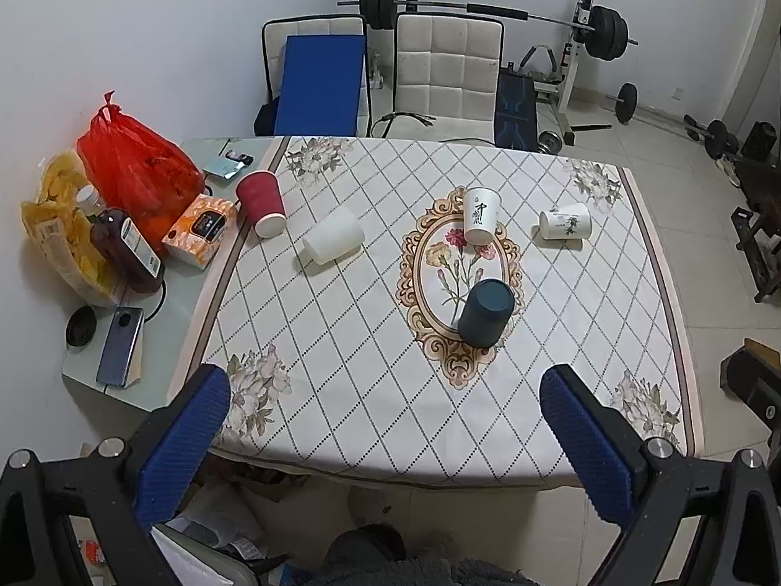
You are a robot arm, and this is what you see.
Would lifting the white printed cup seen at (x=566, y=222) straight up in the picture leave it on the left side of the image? No
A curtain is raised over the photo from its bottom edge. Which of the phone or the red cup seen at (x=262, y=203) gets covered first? The phone
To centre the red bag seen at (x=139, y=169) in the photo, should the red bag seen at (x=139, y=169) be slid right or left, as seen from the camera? Right
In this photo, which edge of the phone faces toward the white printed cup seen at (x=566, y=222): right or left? Right
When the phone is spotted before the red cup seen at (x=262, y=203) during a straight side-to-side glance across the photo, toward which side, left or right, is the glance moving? Right
